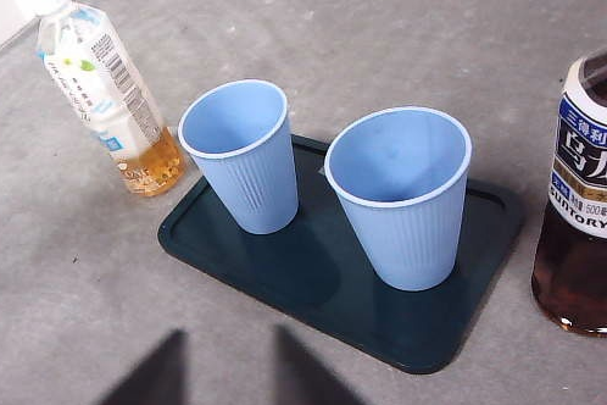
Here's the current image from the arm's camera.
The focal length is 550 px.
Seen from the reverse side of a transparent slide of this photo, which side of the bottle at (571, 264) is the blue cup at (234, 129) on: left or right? right
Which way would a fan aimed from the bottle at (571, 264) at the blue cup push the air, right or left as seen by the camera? left
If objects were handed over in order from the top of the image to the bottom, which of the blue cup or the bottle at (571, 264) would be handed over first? the blue cup
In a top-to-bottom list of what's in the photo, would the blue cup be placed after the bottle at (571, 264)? no
